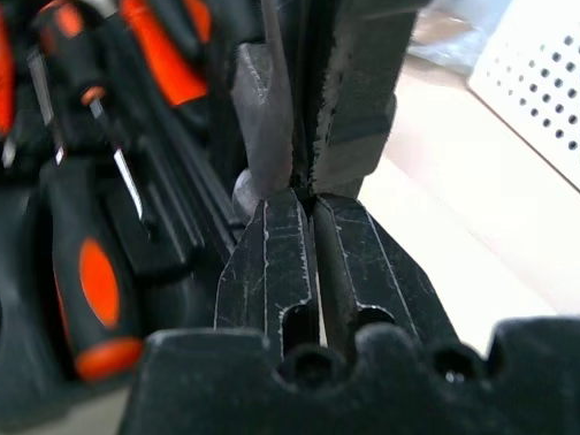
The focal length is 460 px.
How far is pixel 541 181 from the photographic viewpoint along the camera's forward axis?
13.32 inches

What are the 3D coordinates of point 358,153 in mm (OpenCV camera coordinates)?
(16, -15, 108)

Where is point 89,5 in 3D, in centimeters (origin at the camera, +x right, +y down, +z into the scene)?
(-11.8, -12.6, 25.7)

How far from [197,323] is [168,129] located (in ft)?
0.284

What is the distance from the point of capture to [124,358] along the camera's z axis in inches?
5.42

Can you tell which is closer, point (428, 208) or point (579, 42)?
point (428, 208)

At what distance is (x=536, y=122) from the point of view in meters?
0.363

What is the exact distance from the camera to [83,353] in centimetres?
13.4

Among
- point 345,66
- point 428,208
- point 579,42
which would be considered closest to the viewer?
point 345,66

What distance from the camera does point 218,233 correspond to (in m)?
0.174

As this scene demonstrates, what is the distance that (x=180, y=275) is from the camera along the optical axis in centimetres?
17.2

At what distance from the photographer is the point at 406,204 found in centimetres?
25.9

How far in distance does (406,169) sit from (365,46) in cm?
20.7

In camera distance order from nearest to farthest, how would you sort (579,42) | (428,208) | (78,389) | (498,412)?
(498,412) < (78,389) < (428,208) < (579,42)

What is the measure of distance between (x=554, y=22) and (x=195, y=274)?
335 mm

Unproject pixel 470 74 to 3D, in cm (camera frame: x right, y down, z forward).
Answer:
(16.3, -13.0, 40.9)

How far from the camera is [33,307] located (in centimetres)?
14.2

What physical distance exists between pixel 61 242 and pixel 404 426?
137 millimetres

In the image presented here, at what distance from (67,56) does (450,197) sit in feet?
0.749

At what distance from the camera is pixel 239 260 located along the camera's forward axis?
0.074m

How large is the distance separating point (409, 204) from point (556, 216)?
12.5 centimetres

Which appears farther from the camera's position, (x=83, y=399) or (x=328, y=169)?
(x=83, y=399)
